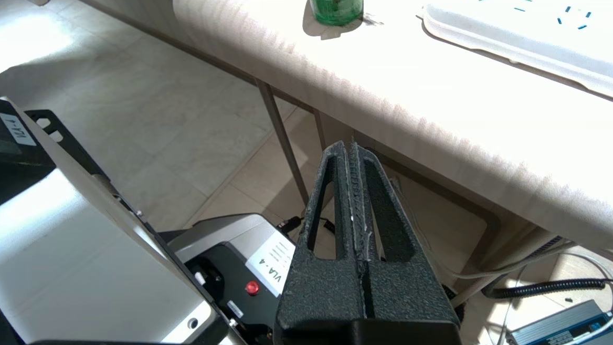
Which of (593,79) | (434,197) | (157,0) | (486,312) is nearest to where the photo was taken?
(593,79)

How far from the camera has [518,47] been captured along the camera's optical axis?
0.720 feet

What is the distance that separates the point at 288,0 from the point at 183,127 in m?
1.04

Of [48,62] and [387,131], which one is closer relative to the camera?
[387,131]

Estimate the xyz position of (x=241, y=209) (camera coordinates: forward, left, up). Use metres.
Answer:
(1.072, 0.202, -0.115)

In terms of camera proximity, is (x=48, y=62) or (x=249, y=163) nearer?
(x=249, y=163)

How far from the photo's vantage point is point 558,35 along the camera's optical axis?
20.3 centimetres

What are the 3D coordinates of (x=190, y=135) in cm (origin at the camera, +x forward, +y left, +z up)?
(122.9, 41.5, 13.6)

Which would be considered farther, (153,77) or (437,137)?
(153,77)

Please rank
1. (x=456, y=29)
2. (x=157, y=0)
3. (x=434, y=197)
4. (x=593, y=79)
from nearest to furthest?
(x=593, y=79), (x=456, y=29), (x=434, y=197), (x=157, y=0)

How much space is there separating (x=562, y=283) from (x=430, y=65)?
2.891 ft

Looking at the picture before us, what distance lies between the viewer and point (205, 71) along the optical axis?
53.74 inches

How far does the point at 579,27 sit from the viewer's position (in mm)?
200

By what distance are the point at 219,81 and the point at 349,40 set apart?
1150mm

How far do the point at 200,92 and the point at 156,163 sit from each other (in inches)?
12.68

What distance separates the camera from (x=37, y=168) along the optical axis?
0.21 m

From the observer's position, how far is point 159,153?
1.22 m

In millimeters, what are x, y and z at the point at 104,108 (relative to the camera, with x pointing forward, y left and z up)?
(1386, 819, 258)

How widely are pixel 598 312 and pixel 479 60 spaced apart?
892 mm

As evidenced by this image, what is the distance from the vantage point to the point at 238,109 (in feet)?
4.10

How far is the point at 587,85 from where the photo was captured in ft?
0.68

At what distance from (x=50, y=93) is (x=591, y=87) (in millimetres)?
1864

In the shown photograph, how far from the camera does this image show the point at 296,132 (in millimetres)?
1179
